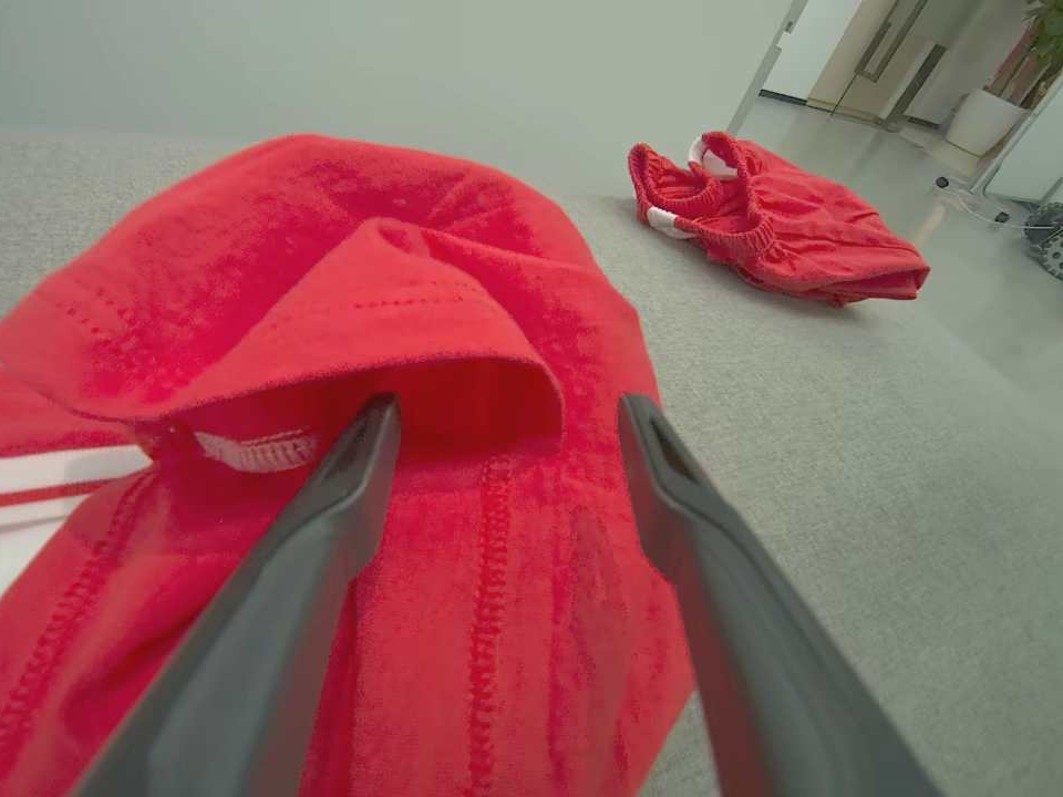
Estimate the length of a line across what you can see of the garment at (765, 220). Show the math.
Real span ≈ 20.2 cm
Endpoints: (629, 155), (915, 292)
Span in pixels = √((915 - 629)² + (292 - 155)²) = 317 px
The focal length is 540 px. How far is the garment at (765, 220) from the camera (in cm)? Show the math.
Depth = focal length · real span / span in pixels = 540 · 20.2 / 317 = 34.4 cm
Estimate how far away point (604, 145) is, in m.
0.710
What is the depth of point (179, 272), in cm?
9.0
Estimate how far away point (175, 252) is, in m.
0.090
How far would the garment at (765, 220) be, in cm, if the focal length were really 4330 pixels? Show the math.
Depth = focal length · real span / span in pixels = 4330 · 20.2 / 317 = 275.9 cm
